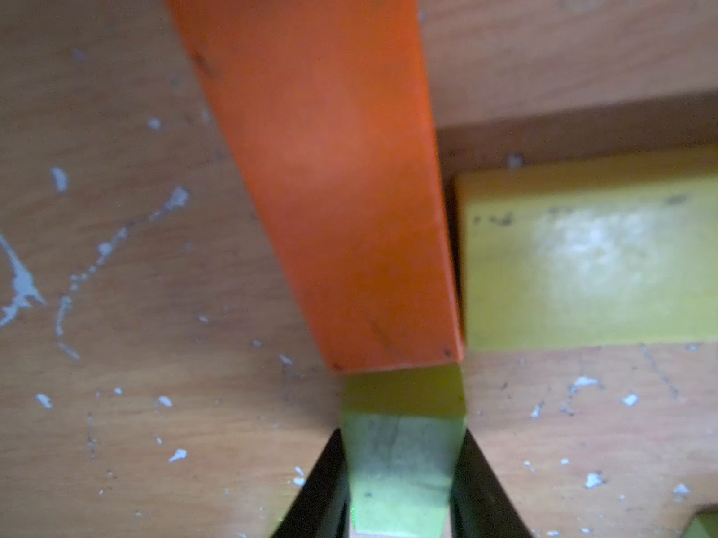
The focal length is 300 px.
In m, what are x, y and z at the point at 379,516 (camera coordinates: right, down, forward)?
(0.006, 0.067, 0.086)

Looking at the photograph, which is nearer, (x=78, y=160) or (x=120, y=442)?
(x=78, y=160)

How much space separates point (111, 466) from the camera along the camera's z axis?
13.0 centimetres

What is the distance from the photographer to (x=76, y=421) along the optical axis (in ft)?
0.382

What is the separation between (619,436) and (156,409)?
0.470 ft

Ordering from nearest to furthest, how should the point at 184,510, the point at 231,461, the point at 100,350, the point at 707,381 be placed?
the point at 707,381 → the point at 100,350 → the point at 231,461 → the point at 184,510

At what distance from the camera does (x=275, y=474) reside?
0.117 meters

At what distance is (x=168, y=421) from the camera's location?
0.108 m

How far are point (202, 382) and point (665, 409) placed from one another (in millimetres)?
131

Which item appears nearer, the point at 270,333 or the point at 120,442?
the point at 270,333

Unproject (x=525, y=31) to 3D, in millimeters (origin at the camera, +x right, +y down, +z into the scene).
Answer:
(24, -33, 42)

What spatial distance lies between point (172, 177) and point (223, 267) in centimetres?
1.9

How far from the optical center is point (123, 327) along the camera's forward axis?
0.088 m

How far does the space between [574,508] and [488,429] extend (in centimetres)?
5.8

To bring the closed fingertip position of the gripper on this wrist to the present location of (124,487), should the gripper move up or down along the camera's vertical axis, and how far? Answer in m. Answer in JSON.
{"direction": "down", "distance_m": 0.034}

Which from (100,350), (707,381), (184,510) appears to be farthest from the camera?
(184,510)

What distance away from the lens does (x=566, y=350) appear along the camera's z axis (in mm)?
68

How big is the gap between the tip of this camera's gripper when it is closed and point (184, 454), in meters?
0.080

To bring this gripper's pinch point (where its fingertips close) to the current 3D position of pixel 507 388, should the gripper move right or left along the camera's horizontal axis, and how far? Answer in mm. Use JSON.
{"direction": "right", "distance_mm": 28}

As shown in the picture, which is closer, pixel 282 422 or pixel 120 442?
pixel 282 422

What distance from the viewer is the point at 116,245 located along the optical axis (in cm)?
7.5

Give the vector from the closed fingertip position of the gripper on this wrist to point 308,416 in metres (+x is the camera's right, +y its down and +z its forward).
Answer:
(-0.027, -0.008, 0.002)

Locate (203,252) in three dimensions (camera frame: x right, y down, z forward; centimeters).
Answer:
(-3.3, -0.3, 7.1)

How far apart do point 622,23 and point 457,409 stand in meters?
0.069

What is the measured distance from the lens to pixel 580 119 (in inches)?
1.77

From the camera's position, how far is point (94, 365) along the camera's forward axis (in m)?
0.098

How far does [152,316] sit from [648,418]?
136 millimetres
